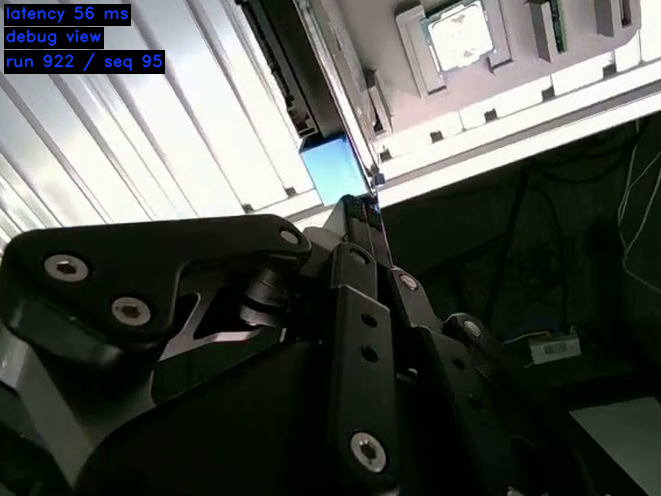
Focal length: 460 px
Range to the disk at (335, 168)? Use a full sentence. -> The estimated depth of the disk at (335, 168) from the camera is 18.9 cm.
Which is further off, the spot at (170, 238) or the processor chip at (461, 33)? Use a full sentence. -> Comparing the processor chip at (461, 33) and the spot at (170, 238), the more distant object is the processor chip at (461, 33).
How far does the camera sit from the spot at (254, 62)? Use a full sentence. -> From the viewpoint of this photo, the spot at (254, 62) is 32.1 cm away.
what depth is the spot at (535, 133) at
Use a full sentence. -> Measured from the camera, the spot at (535, 133) is 33.7 cm away.
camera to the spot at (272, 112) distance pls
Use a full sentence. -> The image puts the spot at (272, 112) at a depth of 33.8 cm.
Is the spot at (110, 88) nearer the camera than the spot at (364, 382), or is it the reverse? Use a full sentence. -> The spot at (110, 88) and the spot at (364, 382) differ in depth, and the closer of them is the spot at (364, 382).
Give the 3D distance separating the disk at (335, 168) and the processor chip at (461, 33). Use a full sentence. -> Between the disk at (335, 168) and the processor chip at (461, 33), the distance is 15.9 cm.
